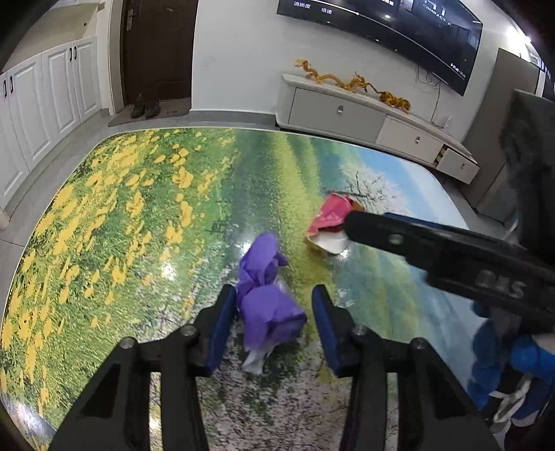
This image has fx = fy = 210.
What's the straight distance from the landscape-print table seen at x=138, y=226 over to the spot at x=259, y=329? 13.0 cm
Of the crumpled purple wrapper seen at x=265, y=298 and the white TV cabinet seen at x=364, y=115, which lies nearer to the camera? the crumpled purple wrapper
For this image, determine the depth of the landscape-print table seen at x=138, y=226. 15.0 cm
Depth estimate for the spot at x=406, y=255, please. 8.7 cm
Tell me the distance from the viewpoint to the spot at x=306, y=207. 19.0 cm
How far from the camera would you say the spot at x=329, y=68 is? 103.8 cm
